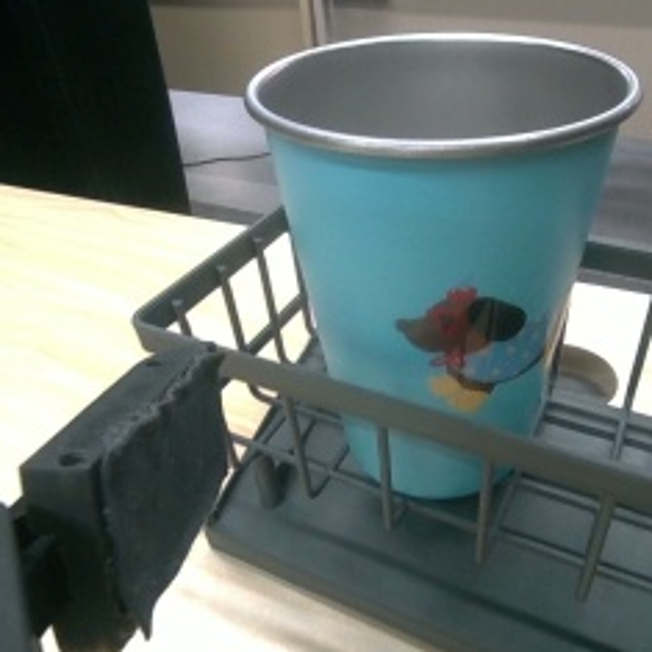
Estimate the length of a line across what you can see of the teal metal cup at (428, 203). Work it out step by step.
Real size ≈ 7.0 cm
Opposite edges: (274, 158), (580, 249)
Apparent size = √((580 − 274)² + (249 − 158)²) = 319 px
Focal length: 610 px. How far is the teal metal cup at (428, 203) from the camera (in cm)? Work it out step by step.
Depth = focal length × real size ÷ apparent size = 610 × 7.0 ÷ 319 = 13.4 cm
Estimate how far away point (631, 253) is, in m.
0.186
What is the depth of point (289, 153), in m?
0.123
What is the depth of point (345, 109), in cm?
17.7
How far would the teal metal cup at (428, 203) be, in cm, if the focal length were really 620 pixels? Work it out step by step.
Depth = focal length × real size ÷ apparent size = 620 × 7.0 ÷ 319 = 13.6 cm
